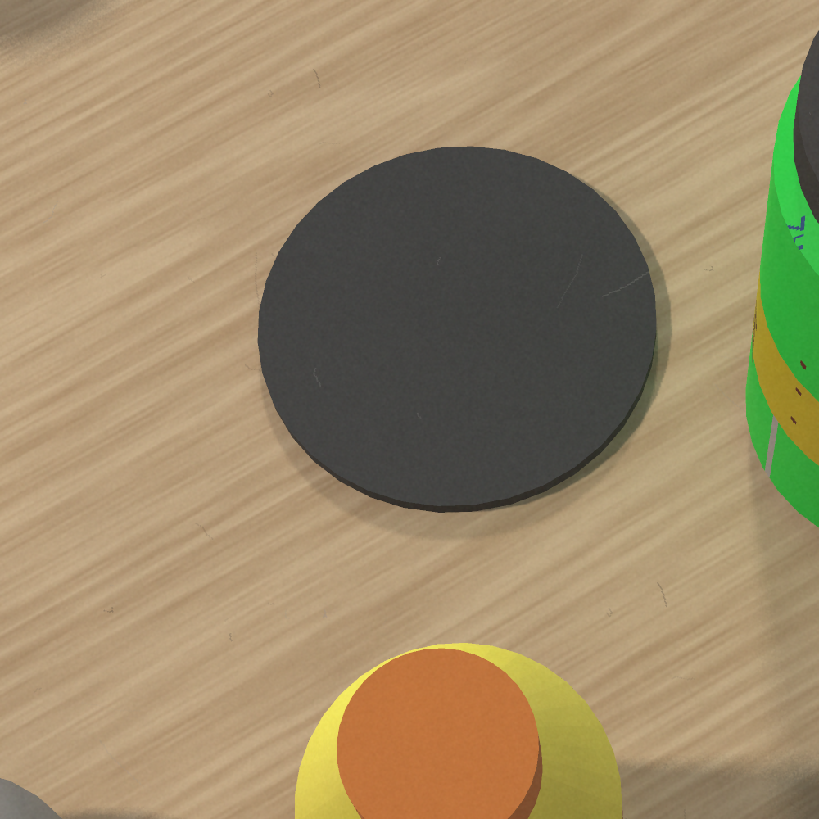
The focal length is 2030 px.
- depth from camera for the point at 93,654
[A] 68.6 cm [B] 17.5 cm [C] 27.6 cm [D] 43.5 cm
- D
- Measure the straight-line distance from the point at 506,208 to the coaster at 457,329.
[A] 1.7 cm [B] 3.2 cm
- B
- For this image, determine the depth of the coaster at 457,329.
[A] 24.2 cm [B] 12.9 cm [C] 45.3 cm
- C
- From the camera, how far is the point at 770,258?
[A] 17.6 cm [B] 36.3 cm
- B
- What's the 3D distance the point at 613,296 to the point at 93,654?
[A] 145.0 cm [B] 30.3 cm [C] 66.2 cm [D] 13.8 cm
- D
